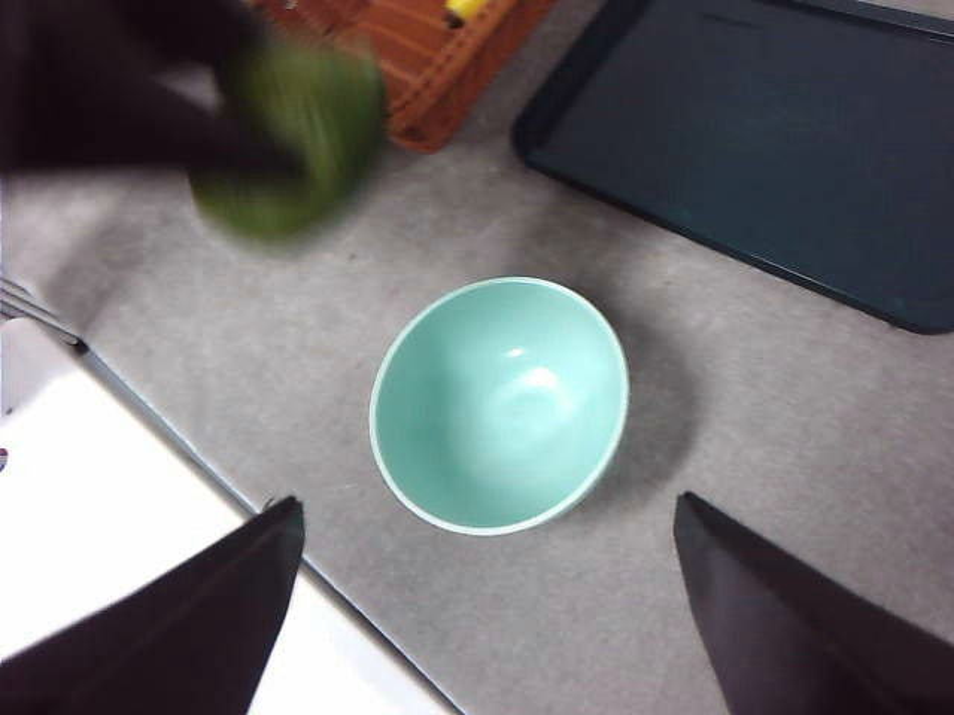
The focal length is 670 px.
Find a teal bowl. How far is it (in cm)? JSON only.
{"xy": [501, 393], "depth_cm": 35.2}
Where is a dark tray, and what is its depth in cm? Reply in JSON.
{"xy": [777, 130], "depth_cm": 36.0}
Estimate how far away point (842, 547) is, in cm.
28.0
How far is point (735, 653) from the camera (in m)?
0.098
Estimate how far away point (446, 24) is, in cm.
46.7
